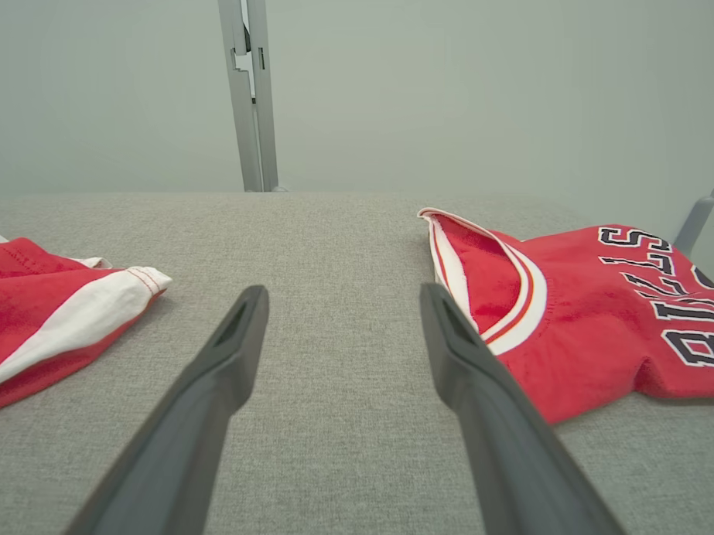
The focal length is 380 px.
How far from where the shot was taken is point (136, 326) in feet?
0.82

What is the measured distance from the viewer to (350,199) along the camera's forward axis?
0.46 m

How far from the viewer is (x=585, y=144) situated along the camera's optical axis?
2.606 feet

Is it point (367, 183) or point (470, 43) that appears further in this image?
point (367, 183)

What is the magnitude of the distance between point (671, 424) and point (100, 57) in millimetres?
893

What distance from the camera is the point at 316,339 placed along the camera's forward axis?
252 mm

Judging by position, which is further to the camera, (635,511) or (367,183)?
(367,183)

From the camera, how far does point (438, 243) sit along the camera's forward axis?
32.4 centimetres

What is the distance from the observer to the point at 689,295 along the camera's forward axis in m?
0.28

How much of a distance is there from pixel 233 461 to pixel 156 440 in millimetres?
149

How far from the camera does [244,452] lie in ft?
0.62

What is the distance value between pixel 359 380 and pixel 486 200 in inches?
13.28

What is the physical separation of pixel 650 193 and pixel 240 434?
99.8 centimetres

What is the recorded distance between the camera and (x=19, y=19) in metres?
0.59

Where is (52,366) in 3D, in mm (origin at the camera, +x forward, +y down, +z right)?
(211, 59, -180)

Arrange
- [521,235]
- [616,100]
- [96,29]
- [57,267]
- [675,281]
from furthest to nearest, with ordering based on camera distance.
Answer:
[616,100], [96,29], [521,235], [675,281], [57,267]

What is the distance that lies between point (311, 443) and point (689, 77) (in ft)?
3.13

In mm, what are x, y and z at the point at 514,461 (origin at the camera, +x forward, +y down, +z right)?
(63, 31, 25)

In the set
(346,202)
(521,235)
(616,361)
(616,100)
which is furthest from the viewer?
(616,100)

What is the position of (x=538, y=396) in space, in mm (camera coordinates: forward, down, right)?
(207, 68, 95)

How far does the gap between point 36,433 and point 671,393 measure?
1.165ft

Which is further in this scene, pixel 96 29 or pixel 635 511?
pixel 96 29

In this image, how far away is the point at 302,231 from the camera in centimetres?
37.0
